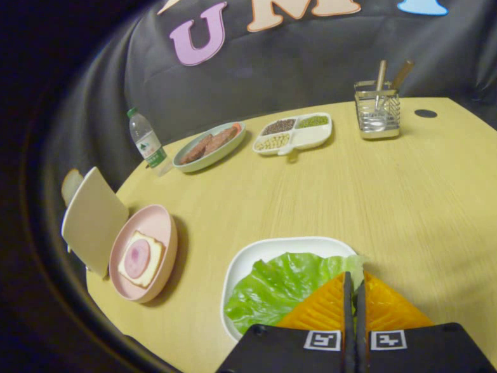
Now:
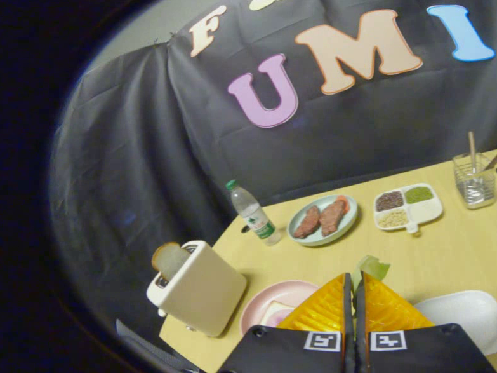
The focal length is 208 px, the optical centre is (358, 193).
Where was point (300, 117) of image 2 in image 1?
[223, 54]
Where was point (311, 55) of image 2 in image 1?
[250, 1]
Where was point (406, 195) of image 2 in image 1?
[299, 122]
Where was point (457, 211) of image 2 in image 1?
[350, 140]
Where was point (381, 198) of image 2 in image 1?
[273, 124]
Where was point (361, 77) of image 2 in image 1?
[290, 16]
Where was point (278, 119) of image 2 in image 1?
[202, 57]
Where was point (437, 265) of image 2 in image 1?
[299, 194]
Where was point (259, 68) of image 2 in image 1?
[202, 14]
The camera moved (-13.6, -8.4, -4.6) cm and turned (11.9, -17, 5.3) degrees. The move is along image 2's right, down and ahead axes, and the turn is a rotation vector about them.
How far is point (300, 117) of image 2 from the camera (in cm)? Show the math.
Match in image 1: (223, 54)
Lens distortion: too large to triangulate
Depth by eye ~ 71.9 cm
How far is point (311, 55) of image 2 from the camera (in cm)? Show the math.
Match in image 1: (250, 1)
Lens distortion: too large to triangulate
Depth by eye ~ 56.8 cm
